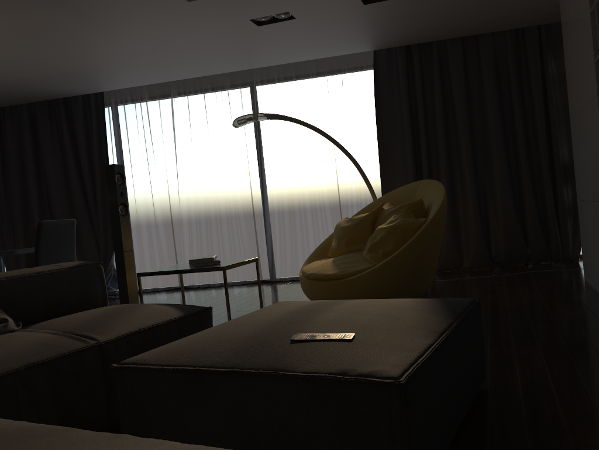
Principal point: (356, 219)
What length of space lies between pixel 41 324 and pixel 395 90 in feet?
14.2

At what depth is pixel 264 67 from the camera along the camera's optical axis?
631 centimetres

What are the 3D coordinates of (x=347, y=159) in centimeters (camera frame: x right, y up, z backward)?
(-11, 72, -617)

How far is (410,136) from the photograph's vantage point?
5.64 m

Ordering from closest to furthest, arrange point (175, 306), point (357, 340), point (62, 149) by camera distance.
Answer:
point (357, 340), point (175, 306), point (62, 149)

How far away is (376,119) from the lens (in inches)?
225

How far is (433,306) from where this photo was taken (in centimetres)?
204

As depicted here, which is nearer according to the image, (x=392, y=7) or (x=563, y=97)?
(x=392, y=7)

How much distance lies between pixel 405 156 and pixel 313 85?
4.93ft

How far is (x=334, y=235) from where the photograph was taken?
4.44 meters

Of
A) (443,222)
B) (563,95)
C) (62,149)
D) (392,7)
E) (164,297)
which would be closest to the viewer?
(443,222)

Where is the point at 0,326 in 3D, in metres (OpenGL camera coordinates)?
(-1.48, -0.44, -2.14)

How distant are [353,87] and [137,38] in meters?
2.46

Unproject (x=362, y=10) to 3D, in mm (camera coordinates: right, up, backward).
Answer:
(61, 1794, -4411)

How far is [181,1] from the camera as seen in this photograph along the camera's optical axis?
12.7ft

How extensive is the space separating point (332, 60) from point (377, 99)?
0.88 m

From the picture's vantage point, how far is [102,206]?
21.4 feet

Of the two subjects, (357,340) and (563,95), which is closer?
(357,340)

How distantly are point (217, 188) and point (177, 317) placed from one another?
13.4ft

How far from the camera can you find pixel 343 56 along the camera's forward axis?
20.3ft

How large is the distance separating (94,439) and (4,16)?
397 centimetres

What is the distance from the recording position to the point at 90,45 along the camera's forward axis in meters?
4.60

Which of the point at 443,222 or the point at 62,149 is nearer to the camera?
the point at 443,222
